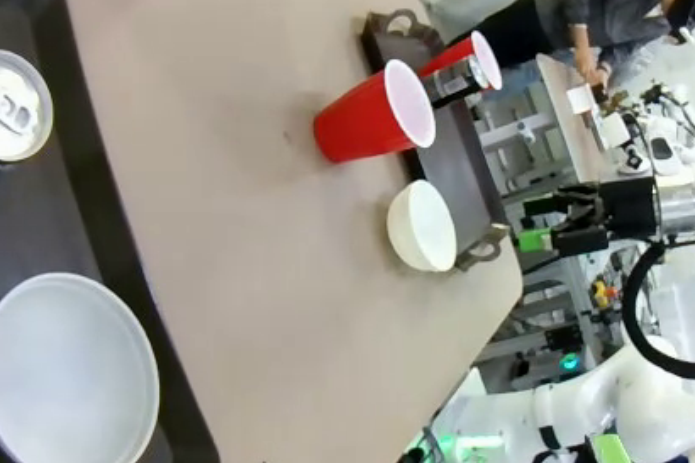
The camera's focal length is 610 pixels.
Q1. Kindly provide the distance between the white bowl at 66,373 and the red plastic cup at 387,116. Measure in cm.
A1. I get 39.7 centimeters.

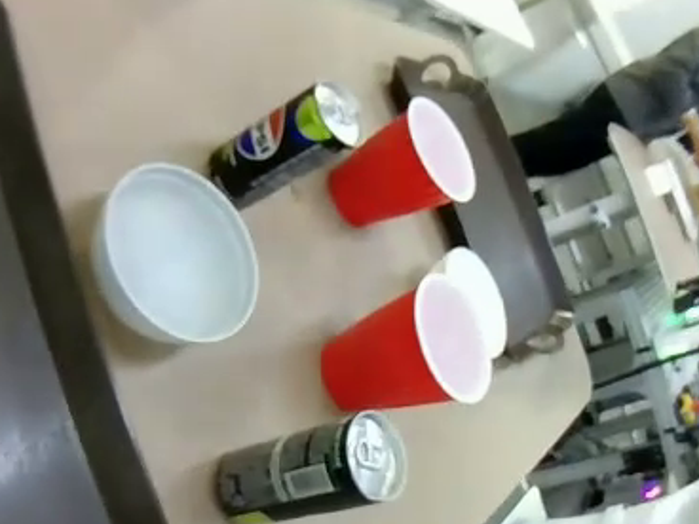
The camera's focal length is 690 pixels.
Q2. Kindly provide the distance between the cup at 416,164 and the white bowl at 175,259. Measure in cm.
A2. I get 22.4 centimeters.

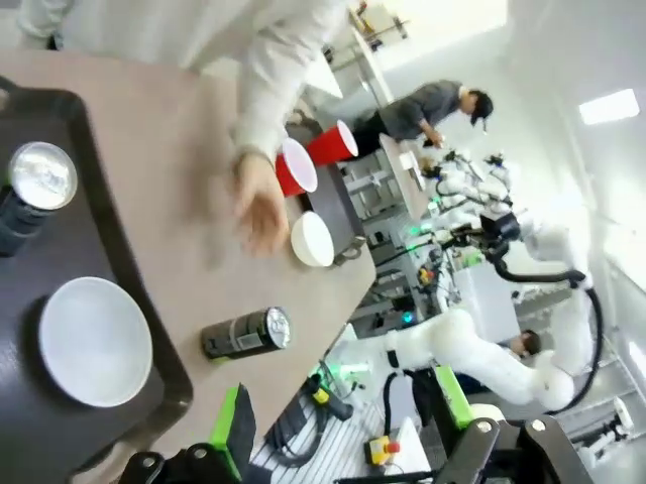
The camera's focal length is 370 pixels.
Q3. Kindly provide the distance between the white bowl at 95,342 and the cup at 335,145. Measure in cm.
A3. I get 68.9 centimeters.

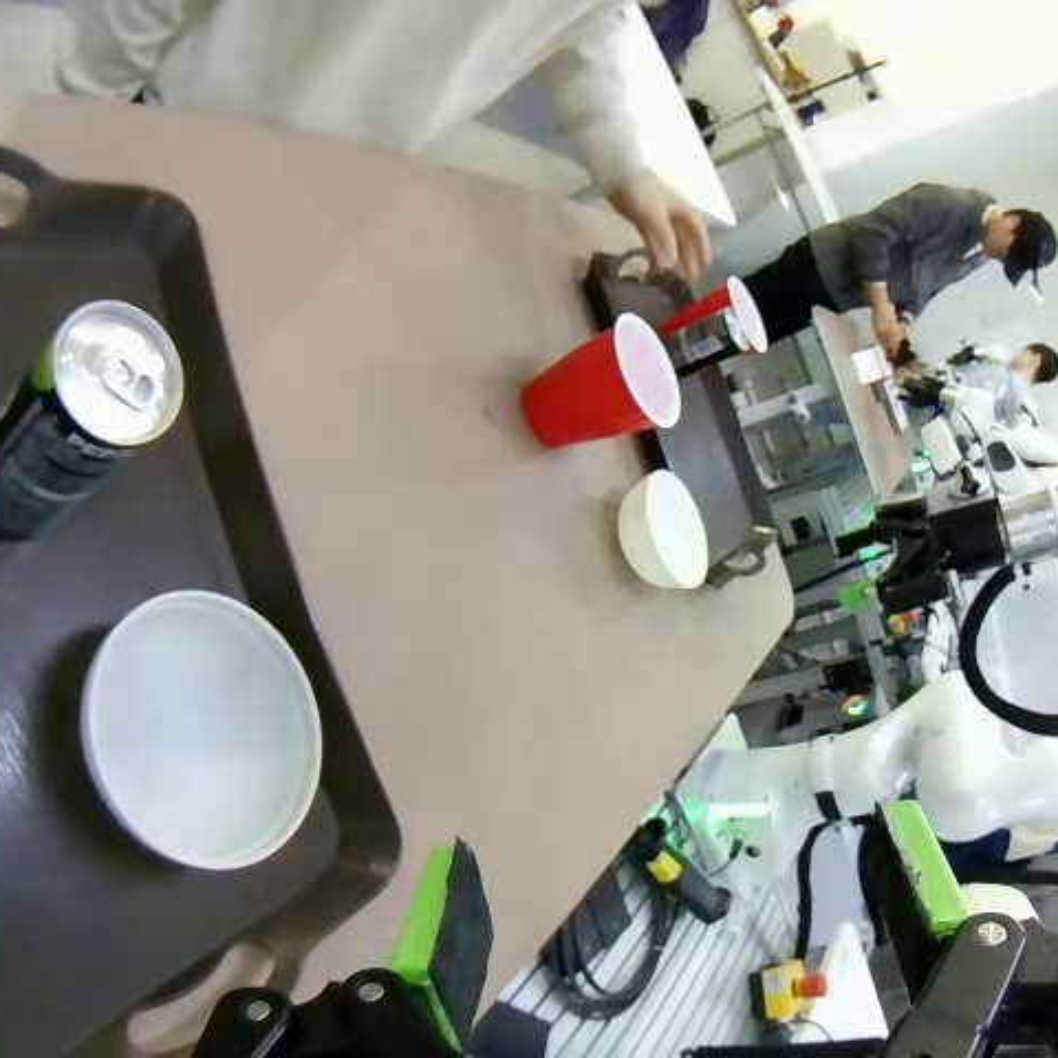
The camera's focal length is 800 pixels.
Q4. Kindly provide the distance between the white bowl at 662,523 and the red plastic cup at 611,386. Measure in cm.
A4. I get 18.3 centimeters.

